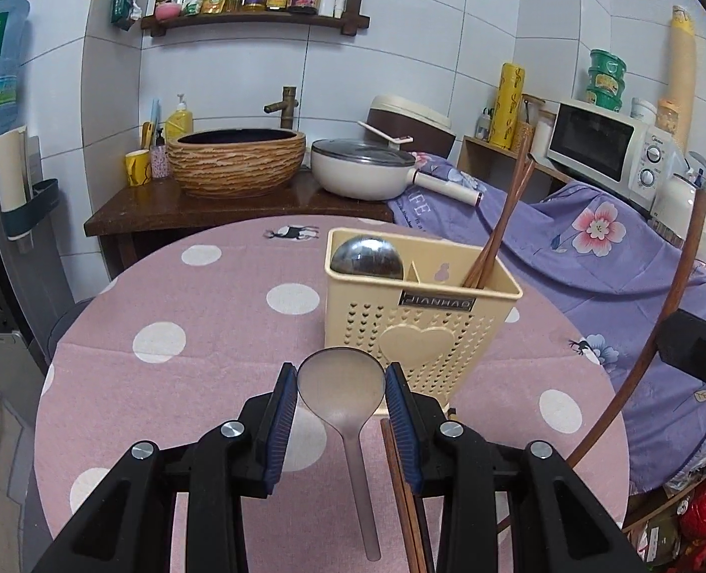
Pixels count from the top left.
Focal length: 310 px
Q: Is the spot at pixel (128, 293) or the spot at pixel (302, 48) the nearer one?
A: The spot at pixel (128, 293)
Q: Is the spot at pixel (107, 223) or the spot at pixel (508, 296) the nearer one?
A: The spot at pixel (508, 296)
Q: Is the spot at pixel (78, 241) or the spot at pixel (304, 56) the nearer one?
A: The spot at pixel (78, 241)
Q: i need the depth for the spot at pixel (231, 330)
Report lengths in mm. A rough figure will do.
A: 342 mm
Q: Checking: how far is the spot at pixel (508, 296) from the spot at pixel (231, 330) (mm)? A rough figure will do.
A: 294 mm
